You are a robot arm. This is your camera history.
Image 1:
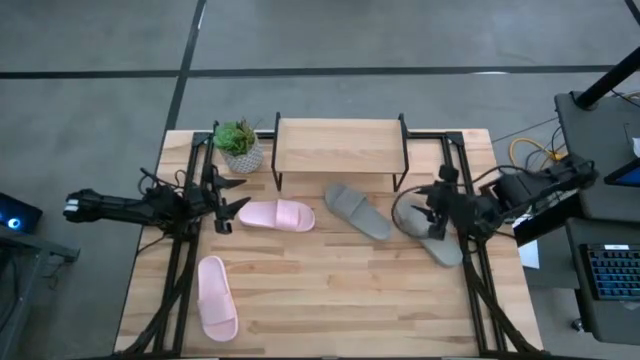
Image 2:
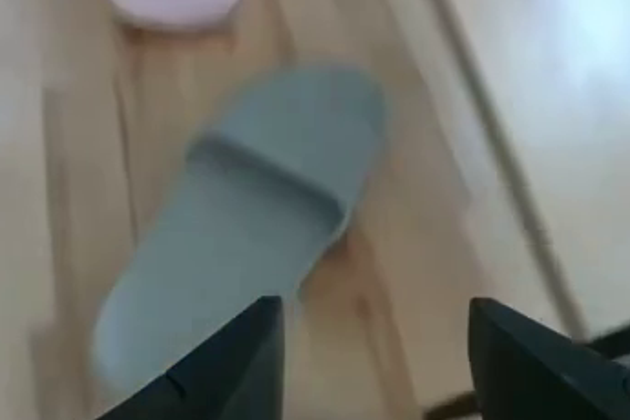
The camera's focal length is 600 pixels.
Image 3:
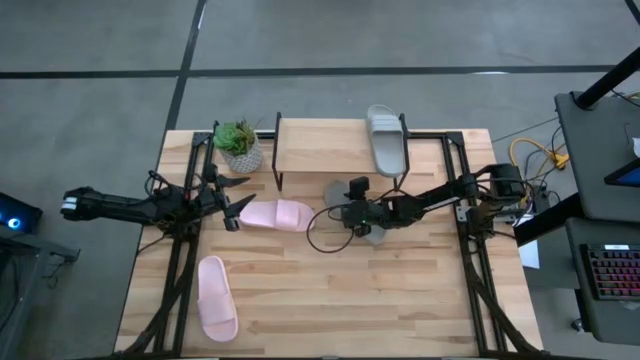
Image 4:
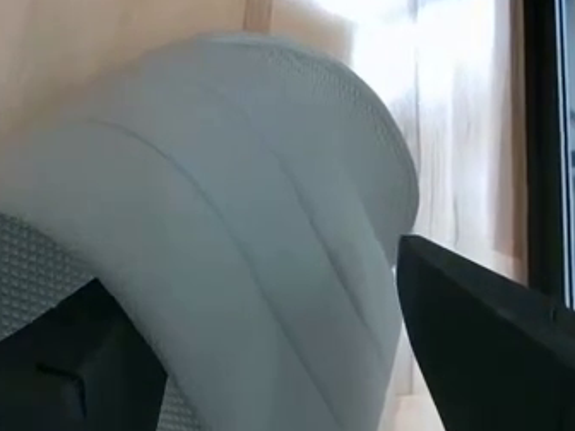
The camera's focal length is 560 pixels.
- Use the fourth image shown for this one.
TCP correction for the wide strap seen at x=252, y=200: left 0.4 inches / up 0.1 inches
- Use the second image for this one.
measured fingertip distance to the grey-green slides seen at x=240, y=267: 9.1 inches
